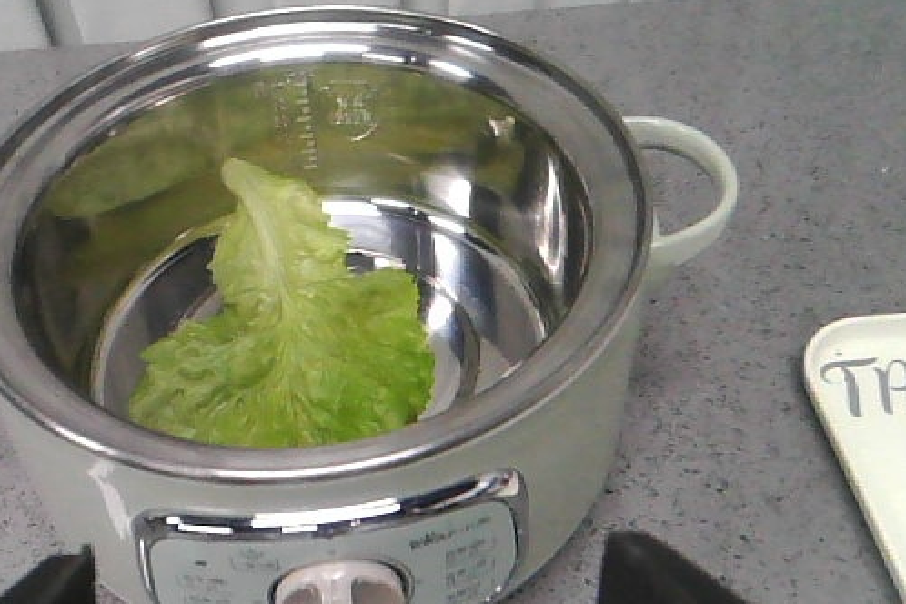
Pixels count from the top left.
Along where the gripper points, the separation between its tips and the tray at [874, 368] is 27.2 cm.
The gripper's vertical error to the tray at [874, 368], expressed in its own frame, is 7.3 cm down.
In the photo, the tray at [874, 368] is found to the right of the gripper.
